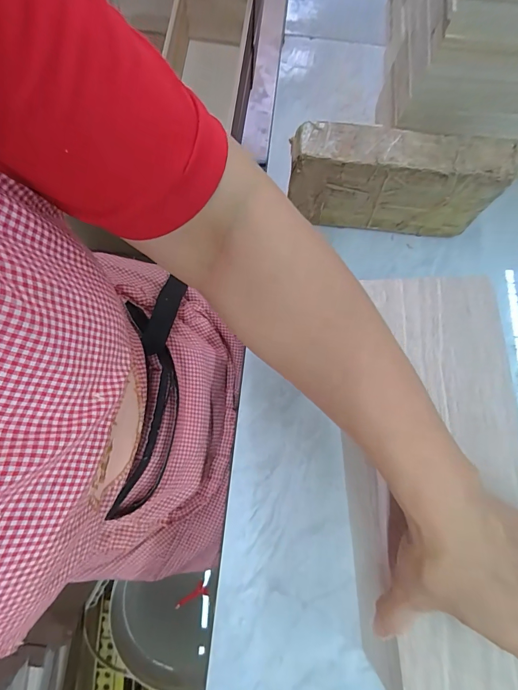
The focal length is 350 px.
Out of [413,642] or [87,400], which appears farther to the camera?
[413,642]

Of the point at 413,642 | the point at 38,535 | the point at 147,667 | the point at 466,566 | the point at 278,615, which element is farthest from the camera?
the point at 147,667

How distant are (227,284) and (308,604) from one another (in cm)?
32.6

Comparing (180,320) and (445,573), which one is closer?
(445,573)

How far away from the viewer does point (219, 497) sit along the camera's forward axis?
1.464 feet

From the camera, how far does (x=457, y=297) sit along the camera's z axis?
0.33 meters

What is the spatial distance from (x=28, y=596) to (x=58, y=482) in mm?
61

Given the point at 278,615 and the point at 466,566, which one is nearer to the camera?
the point at 466,566

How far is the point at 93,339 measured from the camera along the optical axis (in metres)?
0.18

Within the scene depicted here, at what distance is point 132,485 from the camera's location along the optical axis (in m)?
0.33

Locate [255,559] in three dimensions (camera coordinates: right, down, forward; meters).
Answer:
(-0.004, 0.216, 0.344)

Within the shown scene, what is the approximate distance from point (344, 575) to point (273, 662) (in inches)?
4.13

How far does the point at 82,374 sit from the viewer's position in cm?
17.9

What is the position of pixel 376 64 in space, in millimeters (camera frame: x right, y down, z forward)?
(159, -384, 514)

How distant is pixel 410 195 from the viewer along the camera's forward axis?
1.244 feet

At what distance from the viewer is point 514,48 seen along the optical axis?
0.32m

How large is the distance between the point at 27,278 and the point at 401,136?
0.35 metres

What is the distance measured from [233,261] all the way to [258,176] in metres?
0.05

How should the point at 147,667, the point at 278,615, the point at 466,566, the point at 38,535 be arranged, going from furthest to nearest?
the point at 147,667 > the point at 278,615 > the point at 466,566 > the point at 38,535

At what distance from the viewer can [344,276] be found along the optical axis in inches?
7.92

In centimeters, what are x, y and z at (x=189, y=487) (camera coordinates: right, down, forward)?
(-8.0, 16.1, 38.7)

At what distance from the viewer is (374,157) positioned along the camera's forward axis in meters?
0.35

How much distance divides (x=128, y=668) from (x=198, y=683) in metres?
0.13
